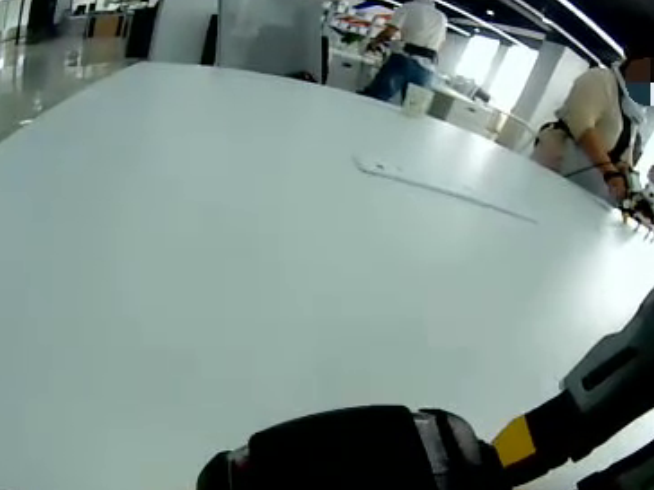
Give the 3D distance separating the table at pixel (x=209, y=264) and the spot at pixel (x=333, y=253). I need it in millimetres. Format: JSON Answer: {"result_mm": 95}
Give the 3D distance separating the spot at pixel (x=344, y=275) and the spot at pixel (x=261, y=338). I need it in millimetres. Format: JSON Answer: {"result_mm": 89}
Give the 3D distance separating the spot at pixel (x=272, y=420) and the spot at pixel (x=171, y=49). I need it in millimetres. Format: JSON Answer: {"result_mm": 3914}
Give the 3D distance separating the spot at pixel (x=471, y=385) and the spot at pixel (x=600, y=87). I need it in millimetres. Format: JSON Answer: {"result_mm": 1495}
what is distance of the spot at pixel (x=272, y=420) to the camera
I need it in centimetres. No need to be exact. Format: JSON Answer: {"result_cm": 16}
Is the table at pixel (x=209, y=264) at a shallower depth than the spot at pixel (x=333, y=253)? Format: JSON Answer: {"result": true}
